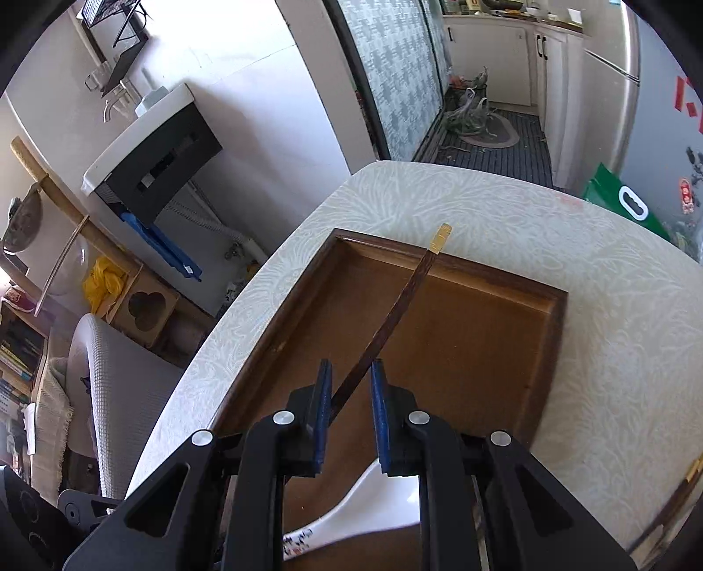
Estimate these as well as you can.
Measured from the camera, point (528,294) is 142 mm away.
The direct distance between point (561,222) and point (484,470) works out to 228 mm.
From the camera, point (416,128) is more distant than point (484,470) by 909 mm.
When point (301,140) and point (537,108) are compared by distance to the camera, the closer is point (301,140).
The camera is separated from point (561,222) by 183 mm.
